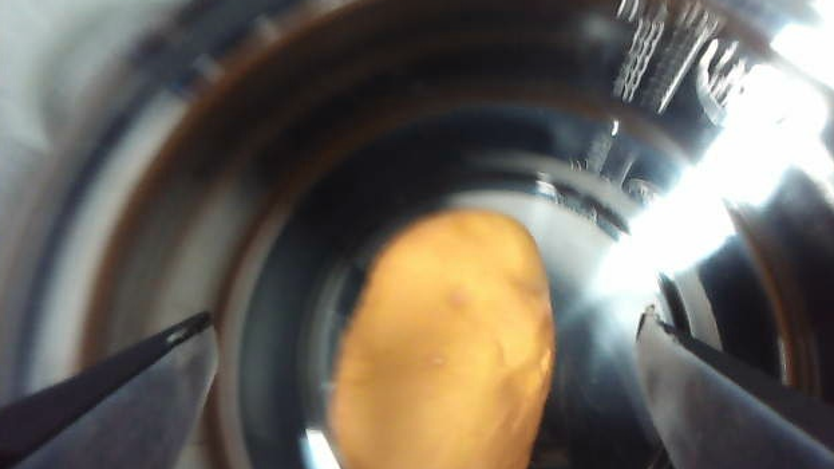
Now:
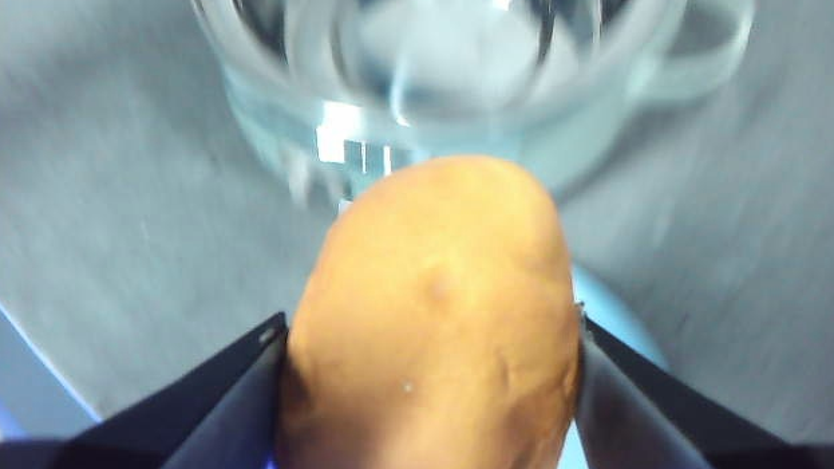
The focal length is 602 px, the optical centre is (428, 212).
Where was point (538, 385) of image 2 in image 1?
moved
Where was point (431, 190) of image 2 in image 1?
moved
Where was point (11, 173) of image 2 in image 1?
out of view
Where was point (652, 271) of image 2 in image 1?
out of view
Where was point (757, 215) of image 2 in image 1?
out of view
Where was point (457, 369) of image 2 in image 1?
moved
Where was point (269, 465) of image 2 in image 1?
on the gripper
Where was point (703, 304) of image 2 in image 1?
out of view
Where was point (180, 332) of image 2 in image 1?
out of view
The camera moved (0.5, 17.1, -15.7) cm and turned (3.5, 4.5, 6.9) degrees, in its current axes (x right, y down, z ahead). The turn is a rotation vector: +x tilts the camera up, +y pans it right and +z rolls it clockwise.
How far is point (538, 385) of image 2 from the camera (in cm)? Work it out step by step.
In image 1: it moved, so can't triangulate
Depth ≈ 10.2 cm
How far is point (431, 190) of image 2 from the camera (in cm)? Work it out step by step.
In image 1: it moved, so can't triangulate
Depth ≈ 11.3 cm
